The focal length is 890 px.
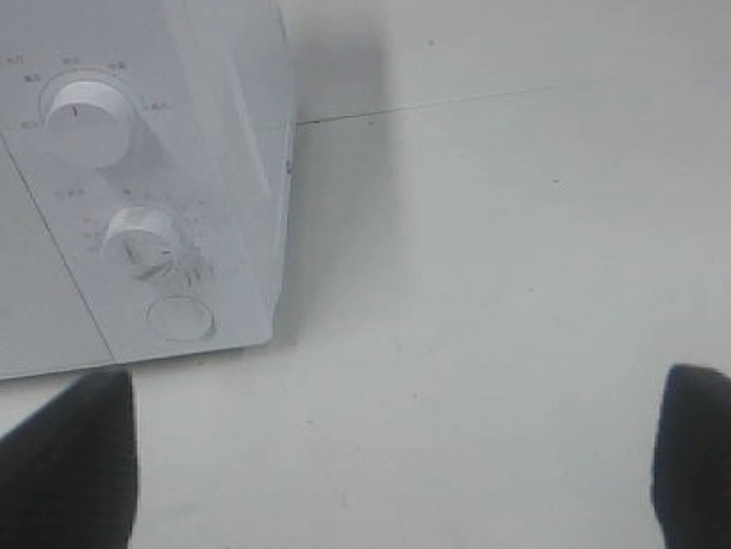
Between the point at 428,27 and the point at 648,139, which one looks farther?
the point at 428,27

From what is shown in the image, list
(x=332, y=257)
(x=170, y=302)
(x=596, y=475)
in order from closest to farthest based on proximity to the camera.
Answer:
(x=596, y=475), (x=170, y=302), (x=332, y=257)

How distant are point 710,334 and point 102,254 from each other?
335mm

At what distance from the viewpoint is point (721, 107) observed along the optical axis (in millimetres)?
652

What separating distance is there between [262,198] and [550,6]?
408mm

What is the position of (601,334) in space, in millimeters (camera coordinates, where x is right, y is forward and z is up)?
(136, 513, -34)

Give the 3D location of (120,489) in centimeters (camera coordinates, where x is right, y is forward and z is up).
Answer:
(-3.1, 11.7, -2.7)

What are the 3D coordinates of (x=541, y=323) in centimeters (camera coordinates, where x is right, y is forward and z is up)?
(10.3, 52.5, -2.9)

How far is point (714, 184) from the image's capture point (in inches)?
23.31

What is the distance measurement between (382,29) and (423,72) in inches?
3.61

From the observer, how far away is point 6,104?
40.6cm

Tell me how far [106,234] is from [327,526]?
18.4 centimetres

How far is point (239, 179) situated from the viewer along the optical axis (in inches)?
18.77

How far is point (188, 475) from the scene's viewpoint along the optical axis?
0.489 metres

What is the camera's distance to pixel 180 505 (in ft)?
1.564

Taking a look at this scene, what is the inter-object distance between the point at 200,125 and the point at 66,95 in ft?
0.196

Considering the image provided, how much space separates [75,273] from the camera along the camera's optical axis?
480 millimetres

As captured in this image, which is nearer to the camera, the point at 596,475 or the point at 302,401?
the point at 596,475

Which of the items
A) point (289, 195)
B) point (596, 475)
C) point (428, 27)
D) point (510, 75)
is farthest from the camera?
point (428, 27)

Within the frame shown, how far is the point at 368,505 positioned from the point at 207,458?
9.5 cm

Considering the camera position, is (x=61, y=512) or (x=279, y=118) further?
(x=279, y=118)

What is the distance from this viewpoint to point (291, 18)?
2.789 feet

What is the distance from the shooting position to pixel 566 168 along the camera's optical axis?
24.64 inches
